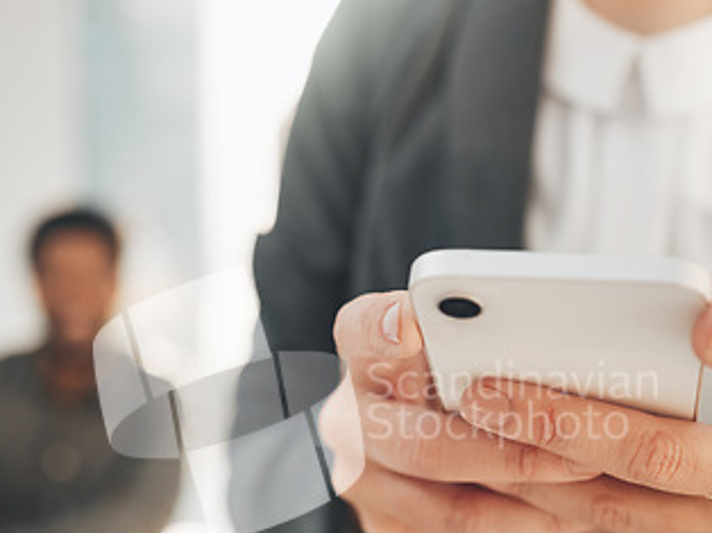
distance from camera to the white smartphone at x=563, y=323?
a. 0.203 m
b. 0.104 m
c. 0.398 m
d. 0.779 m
c
